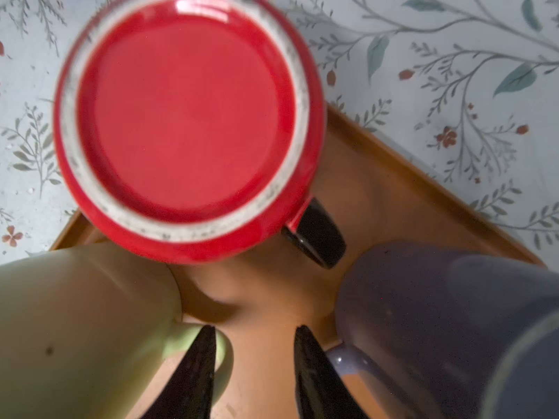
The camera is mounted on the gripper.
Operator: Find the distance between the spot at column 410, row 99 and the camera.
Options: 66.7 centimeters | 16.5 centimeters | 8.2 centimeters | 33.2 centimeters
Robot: 16.5 centimeters
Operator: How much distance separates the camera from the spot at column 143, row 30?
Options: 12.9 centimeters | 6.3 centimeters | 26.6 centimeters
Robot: 6.3 centimeters
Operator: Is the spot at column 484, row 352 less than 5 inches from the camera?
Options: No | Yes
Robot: Yes
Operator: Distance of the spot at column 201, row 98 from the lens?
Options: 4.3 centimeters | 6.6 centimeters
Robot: 6.6 centimeters
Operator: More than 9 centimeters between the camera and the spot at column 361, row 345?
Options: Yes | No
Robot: Yes
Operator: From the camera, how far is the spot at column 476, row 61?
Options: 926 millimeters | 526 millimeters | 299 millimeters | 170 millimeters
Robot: 170 millimeters
